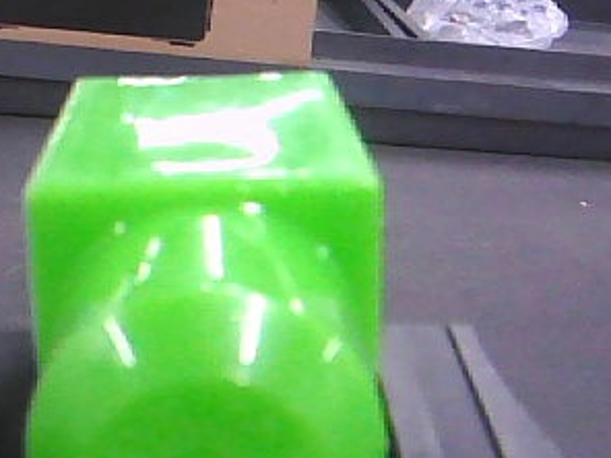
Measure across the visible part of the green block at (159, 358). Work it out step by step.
True size ≈ 2.8 cm
Opposite edges: (40, 358), (376, 358)
Size in pixels = 376 - 40 = 336 px
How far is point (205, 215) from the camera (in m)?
0.09
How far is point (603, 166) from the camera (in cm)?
105.1
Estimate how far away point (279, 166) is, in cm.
9.3
